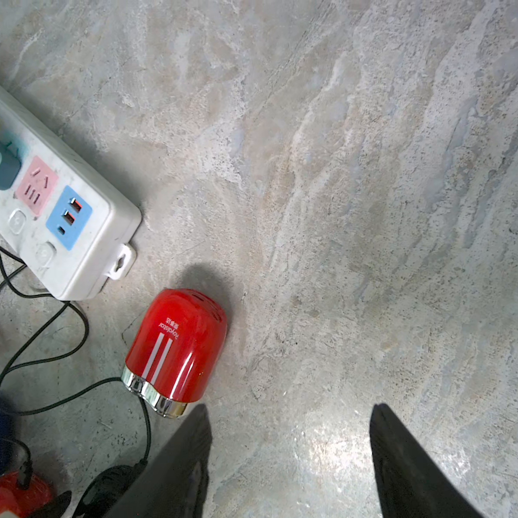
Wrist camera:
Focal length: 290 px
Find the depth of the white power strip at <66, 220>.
It's about 8 inches away.
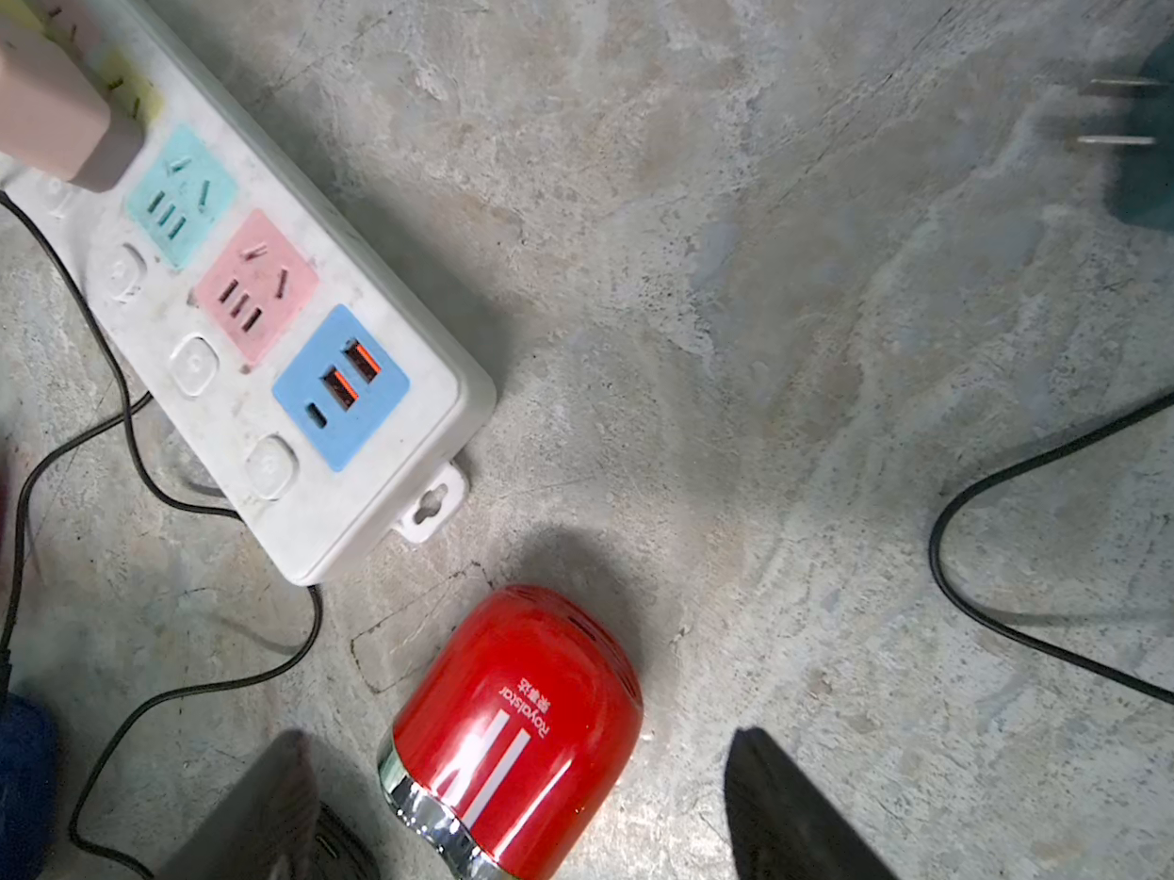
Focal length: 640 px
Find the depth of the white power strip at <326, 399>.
It's about 7 inches away.
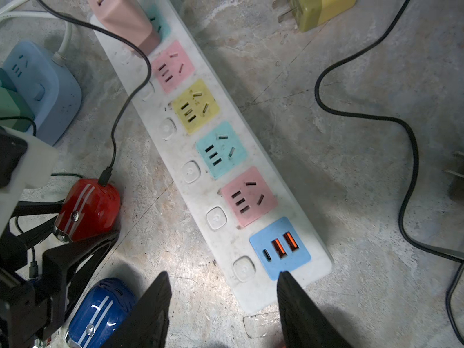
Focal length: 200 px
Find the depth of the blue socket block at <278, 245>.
It's about 6 inches away.
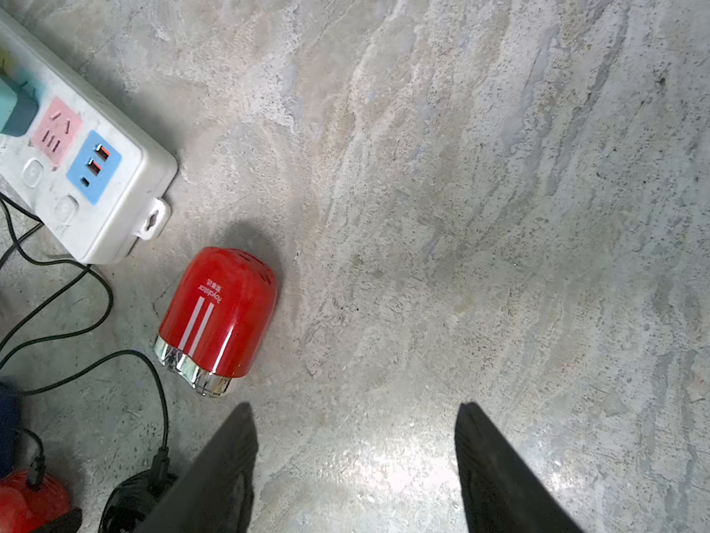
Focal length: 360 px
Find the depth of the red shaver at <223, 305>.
It's about 7 inches away.
